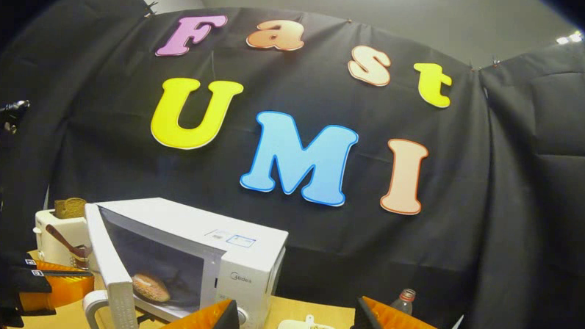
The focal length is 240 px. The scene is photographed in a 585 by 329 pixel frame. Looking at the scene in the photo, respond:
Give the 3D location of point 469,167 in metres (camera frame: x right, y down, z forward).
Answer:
(0.667, -0.021, 0.713)

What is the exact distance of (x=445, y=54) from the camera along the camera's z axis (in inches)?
34.23

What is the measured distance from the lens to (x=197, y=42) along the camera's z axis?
0.864 meters

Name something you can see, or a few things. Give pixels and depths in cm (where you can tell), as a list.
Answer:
- angled door (109, 269)
- brown bun (151, 288): 34.3 cm

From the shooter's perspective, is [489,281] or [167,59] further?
[167,59]

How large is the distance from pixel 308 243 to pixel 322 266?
0.103 m

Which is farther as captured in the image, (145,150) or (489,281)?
(145,150)

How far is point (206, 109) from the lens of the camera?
797 mm

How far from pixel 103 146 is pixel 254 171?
0.672 meters

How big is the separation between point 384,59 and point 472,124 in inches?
18.28

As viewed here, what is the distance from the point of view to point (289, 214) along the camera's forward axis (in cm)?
72.4

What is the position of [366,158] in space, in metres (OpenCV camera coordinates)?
(0.243, -0.029, 0.756)

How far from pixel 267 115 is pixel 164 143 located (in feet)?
1.260

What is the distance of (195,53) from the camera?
33.45 inches

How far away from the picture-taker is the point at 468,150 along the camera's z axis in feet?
2.398

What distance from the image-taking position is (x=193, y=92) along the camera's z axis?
813 millimetres

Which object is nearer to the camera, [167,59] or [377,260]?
[377,260]

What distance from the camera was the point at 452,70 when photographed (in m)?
0.843
